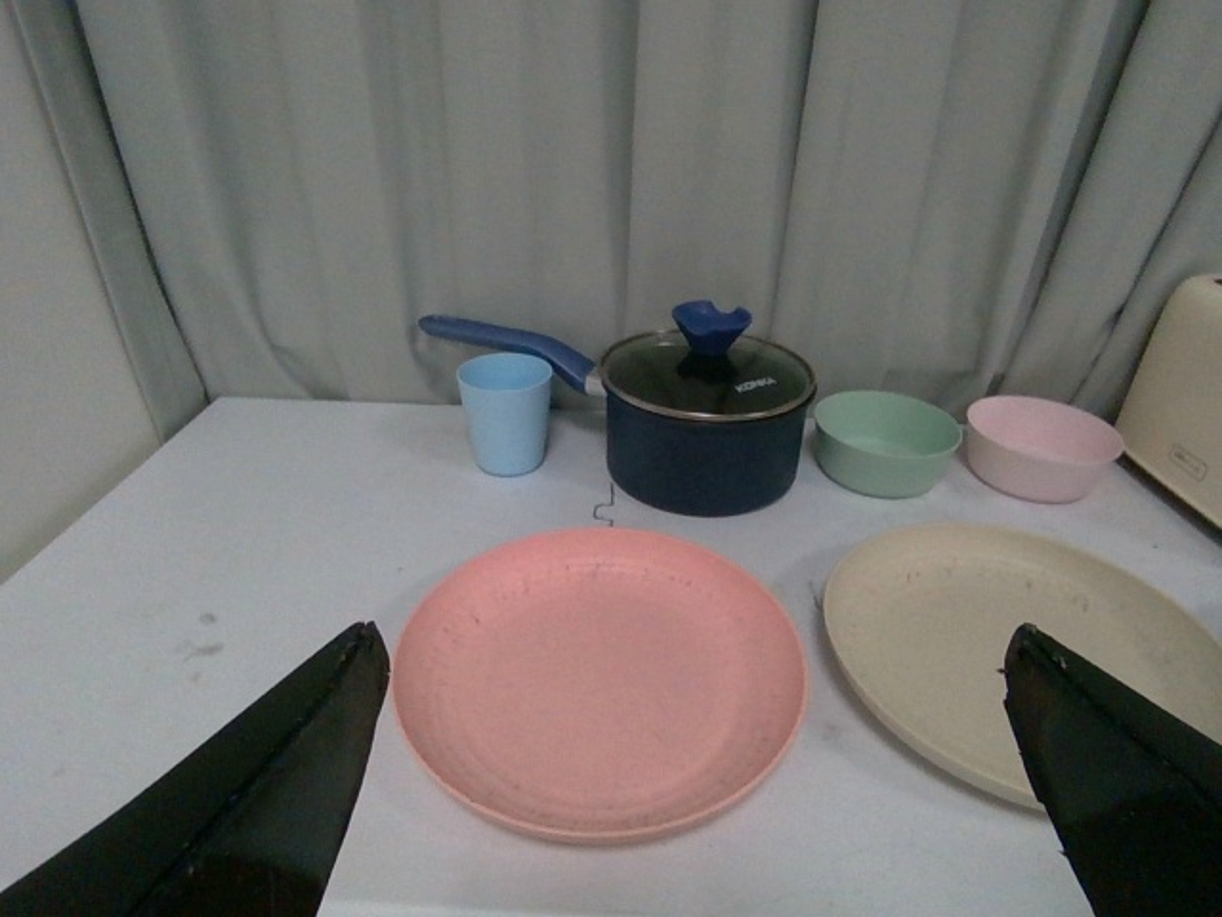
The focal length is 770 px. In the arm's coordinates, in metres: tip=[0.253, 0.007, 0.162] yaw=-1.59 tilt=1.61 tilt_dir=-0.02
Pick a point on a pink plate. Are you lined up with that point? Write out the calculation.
Pink plate: pixel (600, 679)
Going straight down, the gripper lands: below the image
Offset right in the image ~ -0.006 m
Offset up in the image ~ 0.253 m
Image right, in the arm's axes = (cos(yaw), sin(yaw)) = (cos(-1.59), sin(-1.59)) = (-0.019, -1.000)
Image up, in the arm's axes = (-sin(yaw), cos(yaw)) = (1.000, -0.019)
Move = offset right * image right + offset up * image up = -0.006 * (-0.019, -1.000) + 0.253 * (1.000, -0.019) = (0.253, 0.001) m
Goal = tip + move = (0.253, 0.007) + (0.253, 0.001) = (0.506, 0.008) m
Length of the move = sqrt(0.253**2 + 0.001**2) = 0.253 m
Lined up (within 0.02 m)? 0.253 >= 0.02, so no
